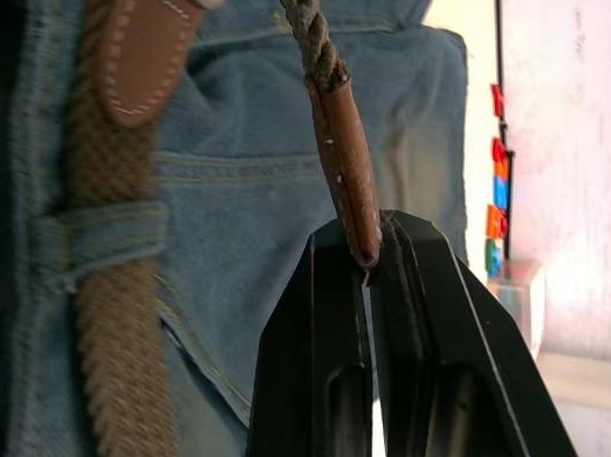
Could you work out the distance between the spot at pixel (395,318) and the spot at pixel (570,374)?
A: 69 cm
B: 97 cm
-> A
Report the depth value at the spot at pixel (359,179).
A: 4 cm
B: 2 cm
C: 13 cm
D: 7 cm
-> D
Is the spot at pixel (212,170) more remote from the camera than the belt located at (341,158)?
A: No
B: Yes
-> B
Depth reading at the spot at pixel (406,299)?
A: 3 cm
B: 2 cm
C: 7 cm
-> C
